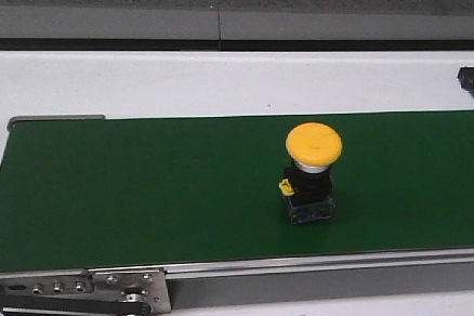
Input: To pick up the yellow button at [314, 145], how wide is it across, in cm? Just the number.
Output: 3.8
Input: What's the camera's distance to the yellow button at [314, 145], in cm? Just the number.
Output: 35.9
